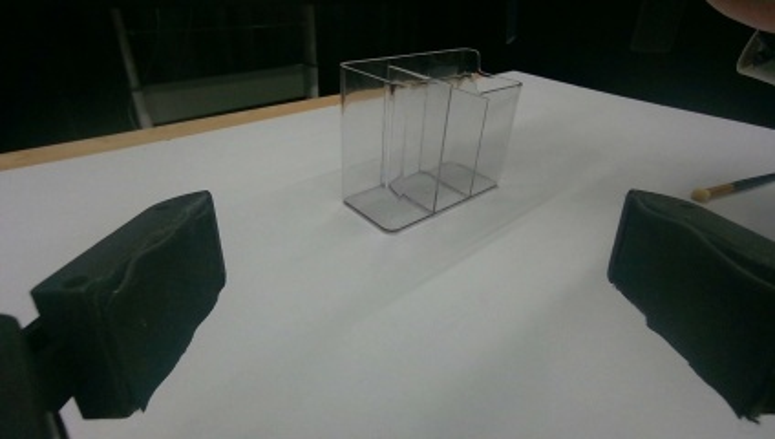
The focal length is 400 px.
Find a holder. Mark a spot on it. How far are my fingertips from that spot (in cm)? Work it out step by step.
Where the fingertips would meet: pixel (405, 202), depth ≈ 10.8 cm
Holder: pixel (428, 108), depth ≈ 25.3 cm
Forward = object depth − fingertip depth = 25.3 − 10.8 = 14.5 cm
Right of the fingertips ≈ 2.1 cm
Down from the fingertips ≈ -6.6 cm
Distance = √(forward² + right² + down²) = √(14.5² + 2.1² + (-6.6)²) = 16.1 cm
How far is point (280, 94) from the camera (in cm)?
204.1
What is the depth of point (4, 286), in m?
0.217
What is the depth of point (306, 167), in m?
0.357
